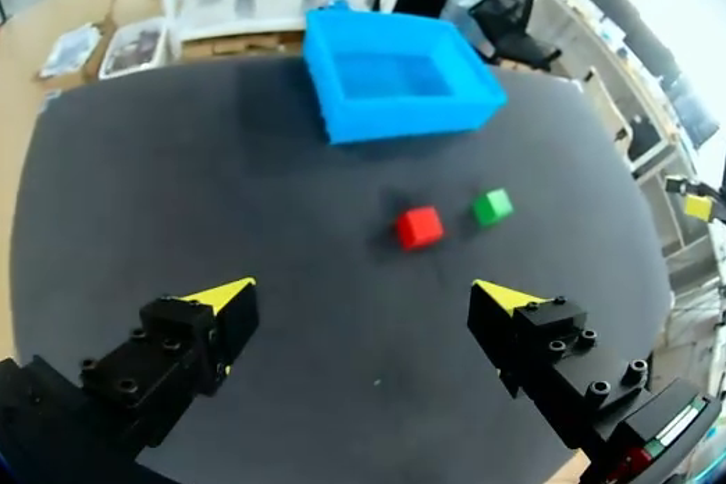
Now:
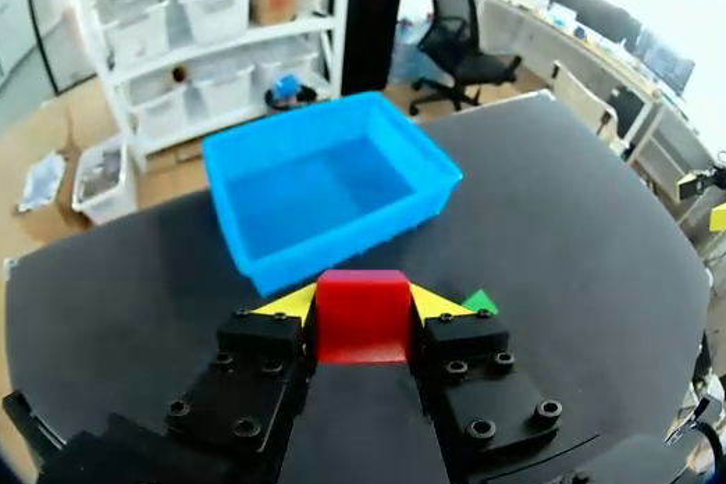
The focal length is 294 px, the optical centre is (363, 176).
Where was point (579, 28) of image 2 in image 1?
[623, 49]
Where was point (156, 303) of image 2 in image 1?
[223, 133]
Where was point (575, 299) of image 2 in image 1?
[564, 240]
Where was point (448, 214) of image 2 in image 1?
[483, 134]
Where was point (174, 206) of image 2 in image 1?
[255, 61]
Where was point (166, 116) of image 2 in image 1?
[213, 8]
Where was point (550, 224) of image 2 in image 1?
[556, 176]
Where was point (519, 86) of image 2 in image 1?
[552, 74]
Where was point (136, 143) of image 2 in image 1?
[177, 29]
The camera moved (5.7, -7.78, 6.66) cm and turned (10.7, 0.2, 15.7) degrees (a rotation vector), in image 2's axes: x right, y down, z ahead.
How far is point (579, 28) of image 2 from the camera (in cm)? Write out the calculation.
Match in image 1: (623, 49)
Lens distortion: too large to triangulate
Estimated depth ~ 163.7 cm
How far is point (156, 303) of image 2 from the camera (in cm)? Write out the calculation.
Match in image 1: (223, 133)
Lens distortion: too large to triangulate
Estimated depth ~ 21.9 cm
